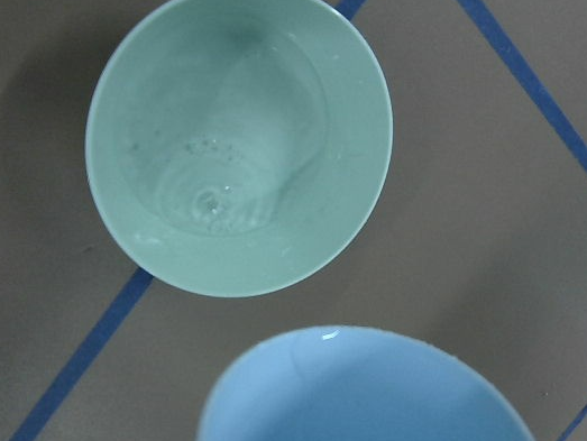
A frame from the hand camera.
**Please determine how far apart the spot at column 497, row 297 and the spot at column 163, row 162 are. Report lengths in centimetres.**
23.6

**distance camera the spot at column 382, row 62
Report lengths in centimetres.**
25.4

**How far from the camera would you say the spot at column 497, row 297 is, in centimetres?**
34.1

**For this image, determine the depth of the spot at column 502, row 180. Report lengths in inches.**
12.1

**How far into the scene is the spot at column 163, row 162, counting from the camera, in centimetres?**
22.6

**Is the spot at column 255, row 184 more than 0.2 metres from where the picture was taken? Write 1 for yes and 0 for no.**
1

